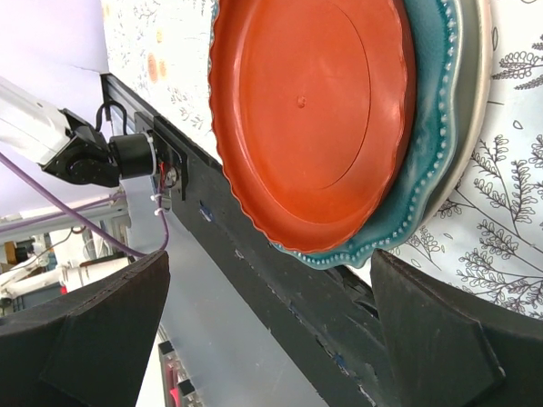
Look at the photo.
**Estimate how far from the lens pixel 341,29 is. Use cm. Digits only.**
17.4

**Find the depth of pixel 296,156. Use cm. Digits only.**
22.5

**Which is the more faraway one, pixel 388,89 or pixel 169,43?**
pixel 169,43

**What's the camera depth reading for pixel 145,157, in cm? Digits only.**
50.5

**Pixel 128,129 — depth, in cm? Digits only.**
65.1

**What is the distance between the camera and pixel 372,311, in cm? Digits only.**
23.9

